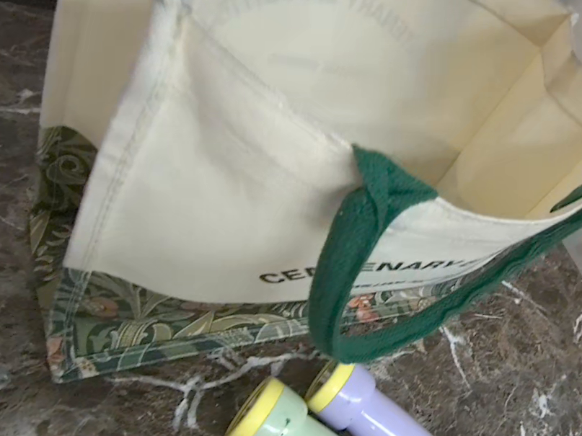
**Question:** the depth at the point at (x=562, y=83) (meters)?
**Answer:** 0.307 meters

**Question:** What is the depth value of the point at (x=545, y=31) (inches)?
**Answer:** 13.4 inches

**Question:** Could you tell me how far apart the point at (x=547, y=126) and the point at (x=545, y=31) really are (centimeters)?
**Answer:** 6.9 centimeters

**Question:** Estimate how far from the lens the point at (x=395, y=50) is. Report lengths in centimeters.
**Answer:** 37.9 centimeters

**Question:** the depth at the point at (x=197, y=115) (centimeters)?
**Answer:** 17.8 centimeters

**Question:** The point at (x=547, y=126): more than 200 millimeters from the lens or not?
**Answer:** yes

